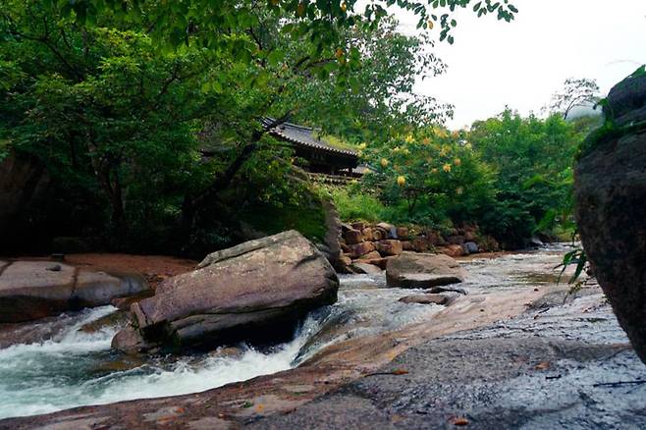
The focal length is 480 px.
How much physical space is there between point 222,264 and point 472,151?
18.0 m

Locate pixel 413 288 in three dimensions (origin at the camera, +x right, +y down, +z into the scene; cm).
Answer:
(159, 128, 834)

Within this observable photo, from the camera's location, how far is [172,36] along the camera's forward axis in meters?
3.25

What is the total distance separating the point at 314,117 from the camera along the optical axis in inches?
367

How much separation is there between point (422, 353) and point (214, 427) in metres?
1.49

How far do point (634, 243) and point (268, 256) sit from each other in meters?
5.21

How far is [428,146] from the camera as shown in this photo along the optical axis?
21016 mm

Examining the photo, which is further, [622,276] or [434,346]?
[434,346]

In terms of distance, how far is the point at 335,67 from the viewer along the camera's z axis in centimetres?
351

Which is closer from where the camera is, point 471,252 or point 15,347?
point 15,347

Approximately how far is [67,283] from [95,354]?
213cm

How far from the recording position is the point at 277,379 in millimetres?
3471

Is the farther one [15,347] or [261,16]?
[261,16]

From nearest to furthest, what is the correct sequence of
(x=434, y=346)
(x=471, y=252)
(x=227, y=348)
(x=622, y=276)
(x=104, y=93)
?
1. (x=622, y=276)
2. (x=434, y=346)
3. (x=227, y=348)
4. (x=104, y=93)
5. (x=471, y=252)

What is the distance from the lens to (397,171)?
21.1m

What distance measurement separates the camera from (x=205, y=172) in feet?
38.1

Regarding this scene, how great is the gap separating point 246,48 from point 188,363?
339cm

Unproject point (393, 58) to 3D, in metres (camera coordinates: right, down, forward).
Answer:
(1.48, -3.30, 10.04)

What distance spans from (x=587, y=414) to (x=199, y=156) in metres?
10.8

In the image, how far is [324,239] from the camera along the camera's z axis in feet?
40.5

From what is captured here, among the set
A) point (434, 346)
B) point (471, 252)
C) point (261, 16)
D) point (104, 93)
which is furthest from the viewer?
point (471, 252)

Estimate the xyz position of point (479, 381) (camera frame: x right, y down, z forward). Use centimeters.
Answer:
(81, 86, 248)

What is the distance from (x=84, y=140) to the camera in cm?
1008
